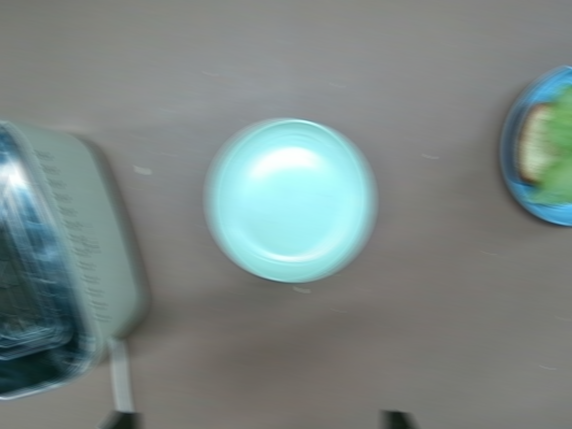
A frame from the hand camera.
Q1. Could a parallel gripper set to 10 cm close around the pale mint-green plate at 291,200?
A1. Nope.

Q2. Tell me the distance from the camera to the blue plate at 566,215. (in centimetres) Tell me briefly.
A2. The depth is 54.2 cm.

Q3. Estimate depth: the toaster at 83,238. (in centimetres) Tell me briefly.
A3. It's 39.9 cm away.

